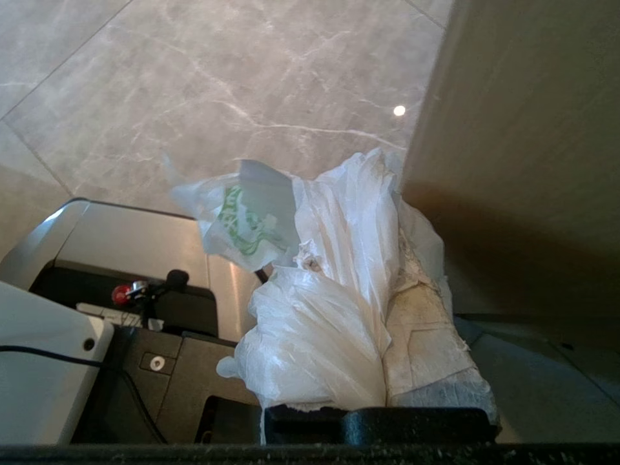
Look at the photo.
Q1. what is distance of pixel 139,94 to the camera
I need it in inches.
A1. Maybe 37 in.

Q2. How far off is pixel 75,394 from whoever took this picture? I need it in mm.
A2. Its depth is about 339 mm.

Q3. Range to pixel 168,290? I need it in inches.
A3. Around 23 in.

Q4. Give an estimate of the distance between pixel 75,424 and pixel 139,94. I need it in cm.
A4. I get 79 cm.

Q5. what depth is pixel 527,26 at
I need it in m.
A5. Somewhere near 0.15 m.

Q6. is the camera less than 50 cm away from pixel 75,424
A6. Yes

